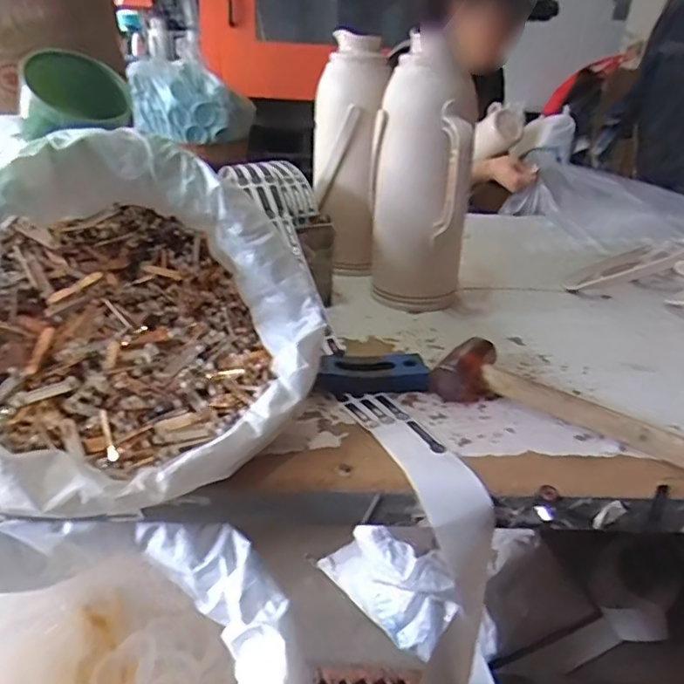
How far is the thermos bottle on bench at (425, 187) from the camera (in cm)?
78.9
